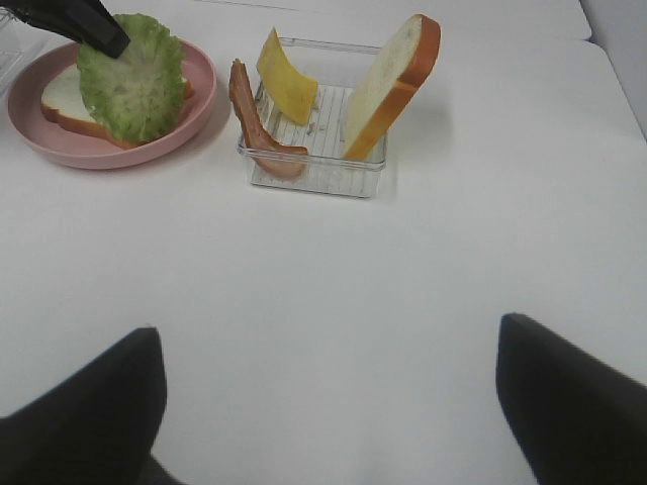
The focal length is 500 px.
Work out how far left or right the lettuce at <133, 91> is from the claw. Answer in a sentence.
The off-center distance of the lettuce at <133, 91> from the gripper centerline is 16.8 centimeters left.

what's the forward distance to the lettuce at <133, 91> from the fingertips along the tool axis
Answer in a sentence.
Along the gripper's pointing direction, the lettuce at <133, 91> lies ahead of the fingertips by 38.8 centimeters.

